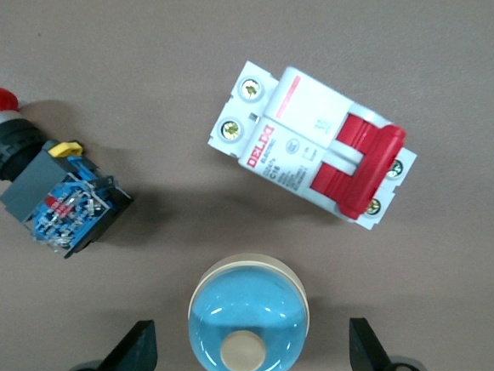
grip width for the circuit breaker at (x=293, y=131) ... 1.4 inches.
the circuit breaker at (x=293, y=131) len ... 2.9 inches.
